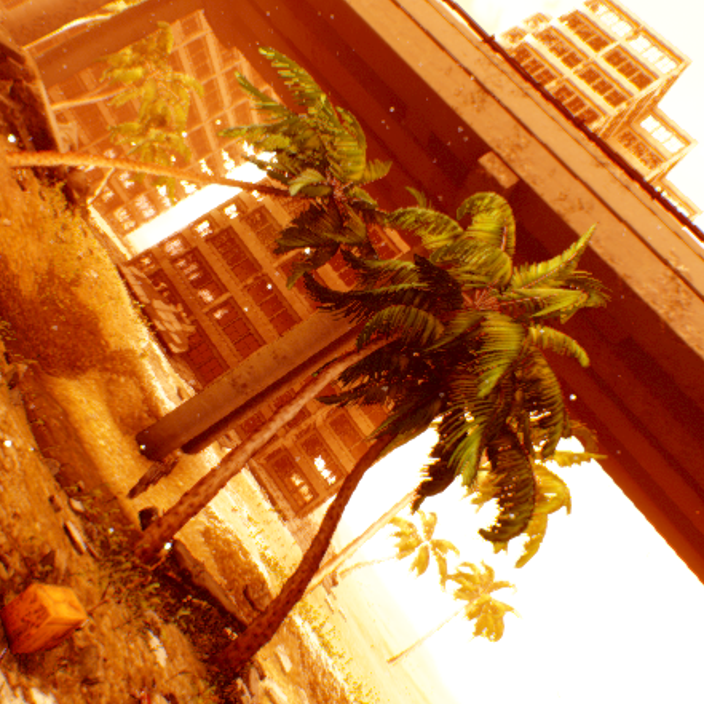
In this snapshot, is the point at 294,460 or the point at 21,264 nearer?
the point at 21,264

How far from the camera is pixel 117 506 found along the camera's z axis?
13.8 metres

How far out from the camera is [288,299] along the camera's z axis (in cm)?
3629

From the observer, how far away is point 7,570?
4640 mm

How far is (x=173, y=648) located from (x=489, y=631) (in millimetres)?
42668

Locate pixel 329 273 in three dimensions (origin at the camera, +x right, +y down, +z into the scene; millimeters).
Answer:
(-1725, -5752, 36970)

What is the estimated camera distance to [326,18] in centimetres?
2388

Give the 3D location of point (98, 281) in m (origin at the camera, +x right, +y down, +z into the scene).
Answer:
(-10.62, -2.96, 20.65)

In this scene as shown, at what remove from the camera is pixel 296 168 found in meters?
14.8

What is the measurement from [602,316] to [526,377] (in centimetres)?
1005

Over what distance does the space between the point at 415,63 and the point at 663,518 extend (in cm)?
2418

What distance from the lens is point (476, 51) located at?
20.9 metres

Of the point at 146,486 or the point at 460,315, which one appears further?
the point at 146,486

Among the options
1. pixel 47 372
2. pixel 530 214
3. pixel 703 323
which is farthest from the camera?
pixel 530 214

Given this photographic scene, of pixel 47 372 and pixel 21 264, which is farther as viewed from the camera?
pixel 47 372

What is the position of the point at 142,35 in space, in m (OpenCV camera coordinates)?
(-13.18, -19.88, 30.81)

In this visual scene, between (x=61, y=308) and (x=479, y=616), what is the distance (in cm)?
4495

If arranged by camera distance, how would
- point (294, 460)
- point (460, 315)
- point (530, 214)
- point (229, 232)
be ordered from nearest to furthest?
point (460, 315), point (530, 214), point (229, 232), point (294, 460)

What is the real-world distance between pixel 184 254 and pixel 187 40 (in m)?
23.6

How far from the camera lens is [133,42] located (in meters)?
30.8

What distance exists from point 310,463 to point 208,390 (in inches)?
943

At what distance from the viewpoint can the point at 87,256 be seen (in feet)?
66.3

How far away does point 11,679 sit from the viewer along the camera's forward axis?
3599 mm
